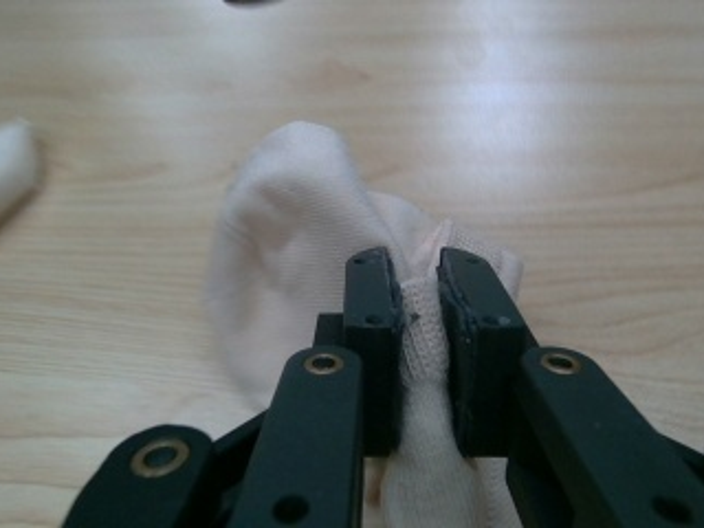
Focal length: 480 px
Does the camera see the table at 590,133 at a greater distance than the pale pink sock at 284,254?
yes
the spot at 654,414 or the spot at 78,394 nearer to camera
the spot at 654,414
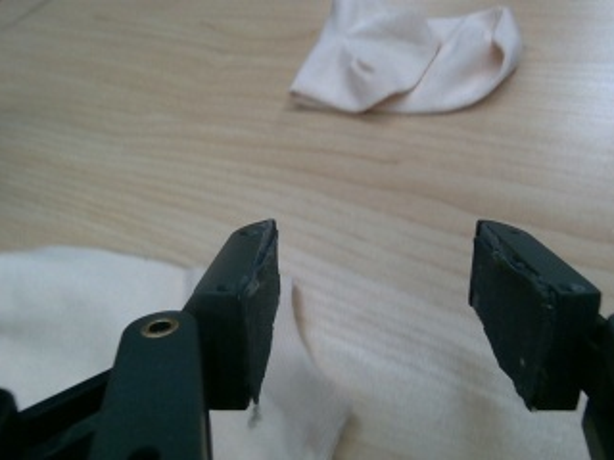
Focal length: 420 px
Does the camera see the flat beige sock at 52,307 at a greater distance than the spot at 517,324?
yes
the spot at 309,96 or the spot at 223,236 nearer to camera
the spot at 223,236
